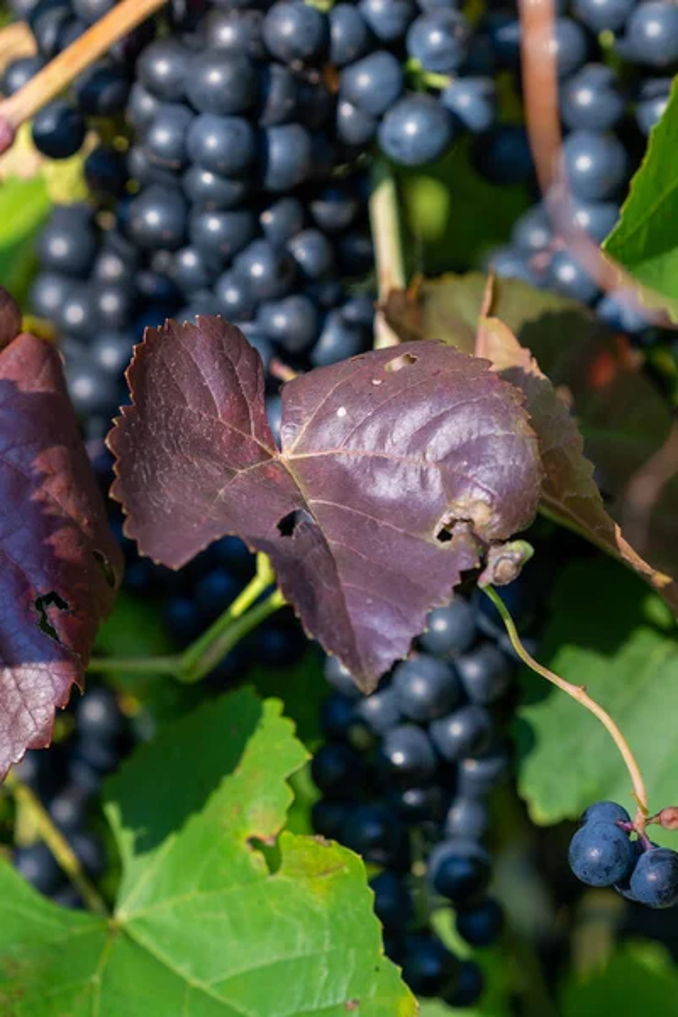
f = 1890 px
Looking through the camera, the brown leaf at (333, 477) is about 38.0 cm away.
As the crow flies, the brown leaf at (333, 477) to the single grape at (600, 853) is 9.1 cm.
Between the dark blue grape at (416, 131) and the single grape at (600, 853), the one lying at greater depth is the dark blue grape.
